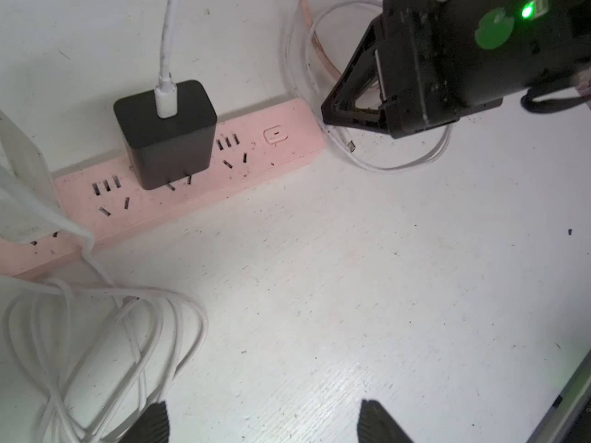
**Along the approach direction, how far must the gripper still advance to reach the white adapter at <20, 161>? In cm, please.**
Around 8.6 centimeters

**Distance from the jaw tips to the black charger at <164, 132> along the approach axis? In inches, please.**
Around 4.0 inches

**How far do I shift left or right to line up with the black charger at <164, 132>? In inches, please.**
2.0 inches to the left

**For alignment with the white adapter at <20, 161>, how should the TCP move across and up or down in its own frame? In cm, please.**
11.7 centimeters to the left and 5.3 centimeters up

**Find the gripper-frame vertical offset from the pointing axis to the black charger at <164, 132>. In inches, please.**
2.5 inches up

